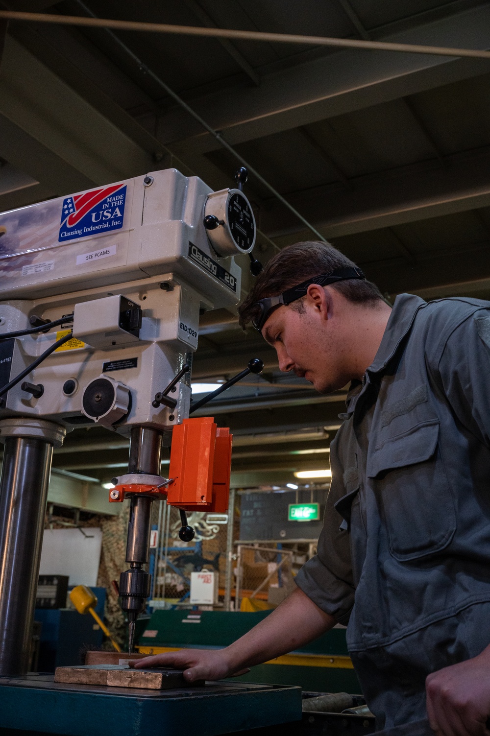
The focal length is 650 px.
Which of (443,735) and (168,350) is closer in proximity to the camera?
(443,735)

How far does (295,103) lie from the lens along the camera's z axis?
2.61m

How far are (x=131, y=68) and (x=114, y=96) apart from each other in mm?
173

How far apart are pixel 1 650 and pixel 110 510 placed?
8539 millimetres

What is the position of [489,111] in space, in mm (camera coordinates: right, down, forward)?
(1080, -1133, 2863)

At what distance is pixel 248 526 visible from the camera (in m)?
9.13

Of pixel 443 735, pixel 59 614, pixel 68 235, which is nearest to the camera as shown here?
pixel 443 735

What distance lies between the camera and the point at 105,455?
8.30m

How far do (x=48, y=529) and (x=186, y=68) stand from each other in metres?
8.16

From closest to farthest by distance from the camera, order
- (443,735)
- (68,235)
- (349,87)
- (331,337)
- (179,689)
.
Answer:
(443,735), (179,689), (331,337), (68,235), (349,87)

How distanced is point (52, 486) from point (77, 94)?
6996mm

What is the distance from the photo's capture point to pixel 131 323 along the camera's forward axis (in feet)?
4.47

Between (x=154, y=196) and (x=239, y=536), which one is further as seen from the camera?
(x=239, y=536)

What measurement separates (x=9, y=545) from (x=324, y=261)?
3.07ft

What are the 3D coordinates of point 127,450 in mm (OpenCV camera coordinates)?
(-1441, 1007, 7918)

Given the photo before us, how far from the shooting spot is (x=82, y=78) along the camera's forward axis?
2459 mm

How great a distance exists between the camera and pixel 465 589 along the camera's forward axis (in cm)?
93

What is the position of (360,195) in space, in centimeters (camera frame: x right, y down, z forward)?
(60, -90, 337)

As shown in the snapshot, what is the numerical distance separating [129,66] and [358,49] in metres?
0.99

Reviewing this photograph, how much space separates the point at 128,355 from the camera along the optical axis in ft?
4.62

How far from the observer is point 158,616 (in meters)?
4.56

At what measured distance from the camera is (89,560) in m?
9.05
